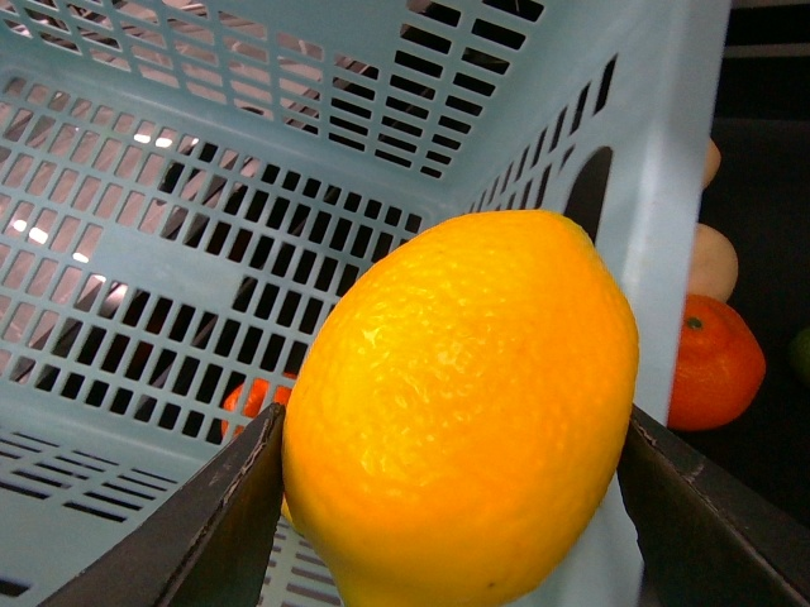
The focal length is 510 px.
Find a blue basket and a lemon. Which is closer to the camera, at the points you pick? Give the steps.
Blue basket: at (211, 161), depth: about 30.9 cm
Lemon: at (460, 407), depth: about 7.4 cm
Compare the depths: 7.4 < 30.9
Closer: lemon
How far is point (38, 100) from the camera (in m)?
0.298
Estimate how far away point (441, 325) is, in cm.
7.9
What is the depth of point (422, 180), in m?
0.316
